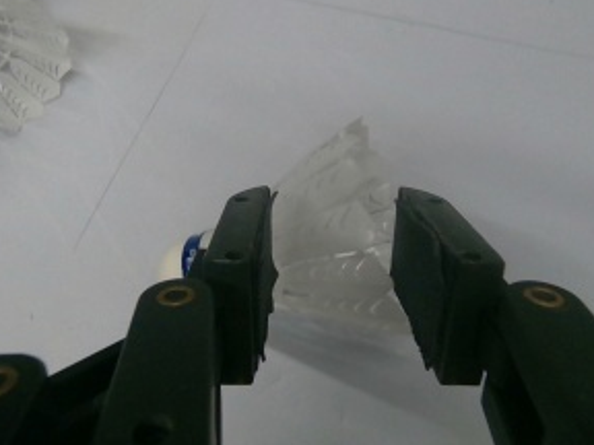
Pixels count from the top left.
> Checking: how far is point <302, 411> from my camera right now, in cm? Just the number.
14.1
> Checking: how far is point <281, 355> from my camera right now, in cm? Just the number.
14.8
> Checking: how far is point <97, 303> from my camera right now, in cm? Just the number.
16.3
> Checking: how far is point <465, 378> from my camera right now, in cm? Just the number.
7.9
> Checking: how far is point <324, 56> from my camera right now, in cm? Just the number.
18.6
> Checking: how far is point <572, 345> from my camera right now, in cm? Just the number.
6.1
